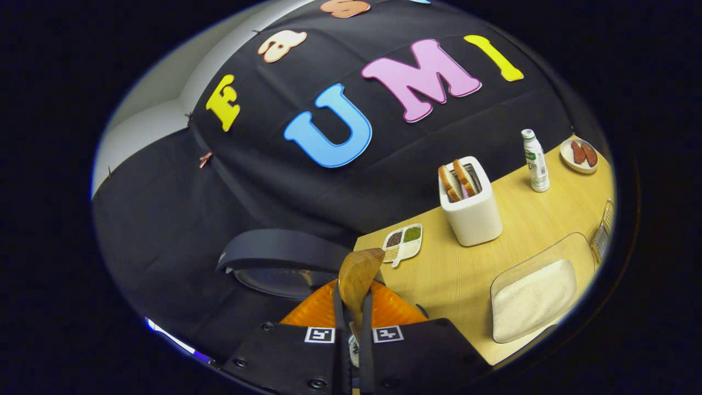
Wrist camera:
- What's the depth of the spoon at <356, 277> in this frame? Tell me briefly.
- The spoon at <356, 277> has a depth from the camera of 11.4 centimetres.
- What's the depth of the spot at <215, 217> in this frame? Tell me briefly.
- The spot at <215, 217> has a depth from the camera of 78.8 centimetres.
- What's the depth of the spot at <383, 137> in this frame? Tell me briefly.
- The spot at <383, 137> has a depth from the camera of 57.6 centimetres.
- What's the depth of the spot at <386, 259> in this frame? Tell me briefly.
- The spot at <386, 259> has a depth from the camera of 54.5 centimetres.
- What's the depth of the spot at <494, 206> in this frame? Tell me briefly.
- The spot at <494, 206> has a depth from the camera of 28.2 centimetres.
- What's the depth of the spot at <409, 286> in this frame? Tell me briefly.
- The spot at <409, 286> has a depth from the camera of 40.4 centimetres.
